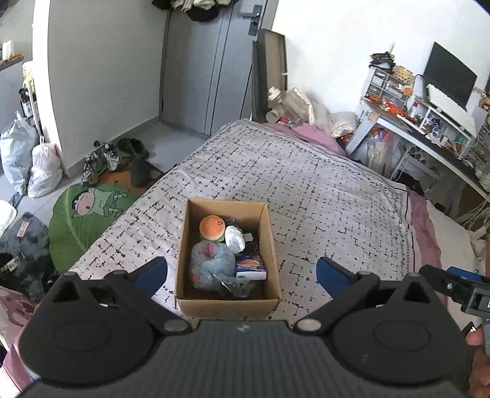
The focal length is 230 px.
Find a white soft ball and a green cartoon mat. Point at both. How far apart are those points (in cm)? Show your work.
White soft ball: at (234, 239), depth ≈ 39.5 cm
Green cartoon mat: at (85, 211), depth ≈ 96.3 cm
Offset across the image ≈ 78.6 cm
Depth offset = 96.3 - 39.5 = 56.8 cm
Straight-line distance = √(offset across the image² + depth offset²) = √(78.6² + 56.8²) = 97.0 cm
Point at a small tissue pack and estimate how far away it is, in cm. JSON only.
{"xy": [251, 271], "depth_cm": 36.8}
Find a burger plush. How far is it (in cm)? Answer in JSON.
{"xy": [212, 227], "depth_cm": 41.6}
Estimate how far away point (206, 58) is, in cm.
127.6
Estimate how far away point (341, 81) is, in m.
1.045
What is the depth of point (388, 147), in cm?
100.5
